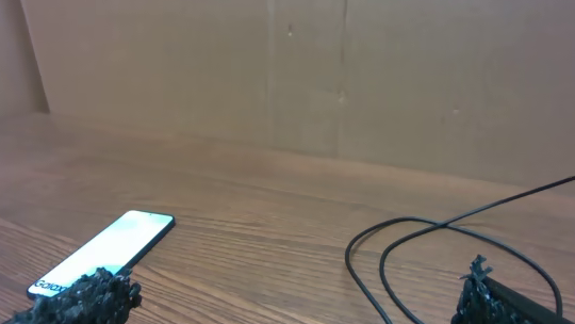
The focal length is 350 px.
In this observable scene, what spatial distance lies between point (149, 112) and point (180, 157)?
0.206m

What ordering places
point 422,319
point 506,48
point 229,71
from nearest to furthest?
point 422,319 < point 506,48 < point 229,71

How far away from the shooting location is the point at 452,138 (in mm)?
574

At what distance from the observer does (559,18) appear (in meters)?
0.463

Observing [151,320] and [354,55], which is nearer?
[151,320]

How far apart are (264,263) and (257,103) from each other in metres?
0.387

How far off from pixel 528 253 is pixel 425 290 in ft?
0.509

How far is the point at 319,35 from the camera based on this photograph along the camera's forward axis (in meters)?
0.602

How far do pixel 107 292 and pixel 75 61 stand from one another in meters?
0.951

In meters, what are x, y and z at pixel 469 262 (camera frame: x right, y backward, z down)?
(0.207, -0.386, 0.115)

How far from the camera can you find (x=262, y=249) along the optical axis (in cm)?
41.4

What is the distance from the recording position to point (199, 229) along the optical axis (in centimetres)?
45.3

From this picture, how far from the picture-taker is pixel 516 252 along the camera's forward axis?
0.396 metres

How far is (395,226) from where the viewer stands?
454 mm

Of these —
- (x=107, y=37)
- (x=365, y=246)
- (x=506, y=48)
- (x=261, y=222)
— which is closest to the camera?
(x=365, y=246)

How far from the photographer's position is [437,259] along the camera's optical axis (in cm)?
39.2

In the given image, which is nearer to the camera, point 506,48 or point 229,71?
point 506,48

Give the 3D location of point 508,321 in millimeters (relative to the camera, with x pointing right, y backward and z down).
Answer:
(48, -73, 35)

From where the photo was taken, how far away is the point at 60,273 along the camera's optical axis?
371 mm

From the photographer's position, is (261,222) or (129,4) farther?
(129,4)

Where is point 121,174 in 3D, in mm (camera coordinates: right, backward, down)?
(-291, -613, 21)

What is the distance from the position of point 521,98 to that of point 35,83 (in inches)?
44.77
